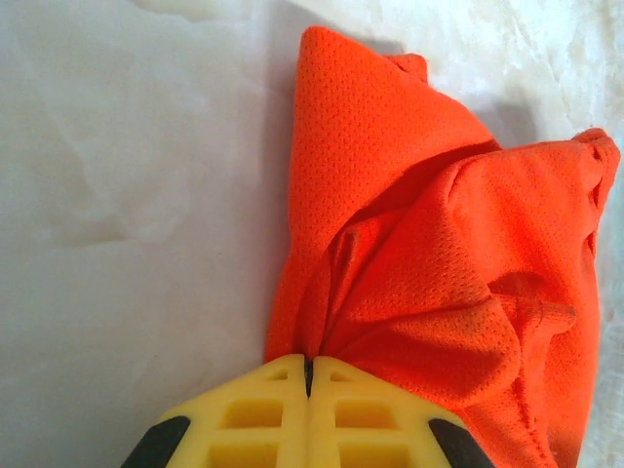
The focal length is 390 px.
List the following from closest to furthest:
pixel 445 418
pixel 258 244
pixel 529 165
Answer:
1. pixel 445 418
2. pixel 258 244
3. pixel 529 165

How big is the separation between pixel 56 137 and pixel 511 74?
0.172 metres

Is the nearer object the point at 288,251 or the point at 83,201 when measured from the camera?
the point at 83,201

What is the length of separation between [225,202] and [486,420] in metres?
0.095

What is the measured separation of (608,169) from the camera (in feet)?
0.489

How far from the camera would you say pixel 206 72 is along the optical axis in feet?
0.259

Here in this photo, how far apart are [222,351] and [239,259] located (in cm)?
2.0

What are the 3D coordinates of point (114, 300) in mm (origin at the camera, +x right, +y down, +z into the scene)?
(-35, 12, 70)

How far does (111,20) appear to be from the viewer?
0.068 m

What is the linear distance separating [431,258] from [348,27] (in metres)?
0.065

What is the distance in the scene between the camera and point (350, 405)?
71 millimetres

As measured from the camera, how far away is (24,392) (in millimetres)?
62

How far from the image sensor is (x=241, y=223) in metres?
0.086

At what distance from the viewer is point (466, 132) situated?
0.350 feet

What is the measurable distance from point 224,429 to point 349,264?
0.147ft

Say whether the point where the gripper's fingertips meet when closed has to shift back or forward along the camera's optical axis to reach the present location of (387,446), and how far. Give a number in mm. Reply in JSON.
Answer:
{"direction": "back", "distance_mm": 35}

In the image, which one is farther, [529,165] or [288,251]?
[529,165]

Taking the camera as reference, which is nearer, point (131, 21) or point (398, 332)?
point (131, 21)

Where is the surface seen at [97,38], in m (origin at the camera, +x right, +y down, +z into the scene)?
(-0.036, -0.035, 0.066)

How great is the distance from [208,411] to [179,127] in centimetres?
5.4

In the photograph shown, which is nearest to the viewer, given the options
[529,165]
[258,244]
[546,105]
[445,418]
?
[445,418]

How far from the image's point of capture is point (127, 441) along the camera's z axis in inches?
2.85

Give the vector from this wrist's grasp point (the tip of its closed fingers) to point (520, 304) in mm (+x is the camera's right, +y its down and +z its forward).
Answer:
(65, -13, 24)

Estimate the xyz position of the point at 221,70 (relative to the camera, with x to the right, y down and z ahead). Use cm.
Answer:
(-1.8, -3.5, 8.1)

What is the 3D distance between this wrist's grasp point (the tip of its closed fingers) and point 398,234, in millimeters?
41

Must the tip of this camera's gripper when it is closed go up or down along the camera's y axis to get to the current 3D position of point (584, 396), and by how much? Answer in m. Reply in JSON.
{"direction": "down", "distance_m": 0.022}

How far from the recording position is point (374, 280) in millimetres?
91
